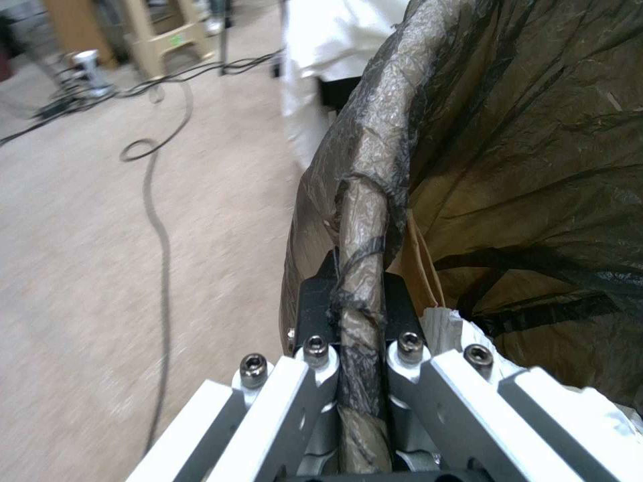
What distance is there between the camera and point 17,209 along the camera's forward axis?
97.0 cm

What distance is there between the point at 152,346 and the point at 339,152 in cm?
60.6

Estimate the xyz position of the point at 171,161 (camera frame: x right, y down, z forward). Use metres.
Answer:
(-0.454, -0.194, 1.008)

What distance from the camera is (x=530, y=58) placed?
0.586 feet

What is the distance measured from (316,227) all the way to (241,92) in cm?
116.1

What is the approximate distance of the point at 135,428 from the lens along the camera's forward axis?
52.7 centimetres

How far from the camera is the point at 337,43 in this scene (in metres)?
0.589

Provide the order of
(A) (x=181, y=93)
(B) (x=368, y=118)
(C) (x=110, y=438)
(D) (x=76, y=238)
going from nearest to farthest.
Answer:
(B) (x=368, y=118), (C) (x=110, y=438), (D) (x=76, y=238), (A) (x=181, y=93)

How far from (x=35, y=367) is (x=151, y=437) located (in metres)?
0.307

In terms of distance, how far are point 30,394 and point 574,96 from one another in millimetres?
830

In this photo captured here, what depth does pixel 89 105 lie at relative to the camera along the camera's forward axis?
1.328m

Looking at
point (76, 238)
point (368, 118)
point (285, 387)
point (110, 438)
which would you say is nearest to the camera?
point (285, 387)

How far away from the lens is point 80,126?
4.029ft

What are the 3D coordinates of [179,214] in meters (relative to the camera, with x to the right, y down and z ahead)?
(-0.360, -0.059, 0.845)

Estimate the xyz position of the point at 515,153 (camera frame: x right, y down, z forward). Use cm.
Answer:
(12.9, -4.5, 21.3)

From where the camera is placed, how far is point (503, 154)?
21.5 cm

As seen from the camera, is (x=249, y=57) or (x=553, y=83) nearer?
(x=553, y=83)

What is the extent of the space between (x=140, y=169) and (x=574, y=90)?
1078mm

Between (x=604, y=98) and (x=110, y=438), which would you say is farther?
(x=110, y=438)

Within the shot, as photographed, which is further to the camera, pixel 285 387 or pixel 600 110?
pixel 600 110

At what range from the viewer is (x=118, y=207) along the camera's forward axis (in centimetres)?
90.6

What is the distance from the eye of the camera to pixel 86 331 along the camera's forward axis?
66.0cm

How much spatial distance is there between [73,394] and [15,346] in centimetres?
20.4
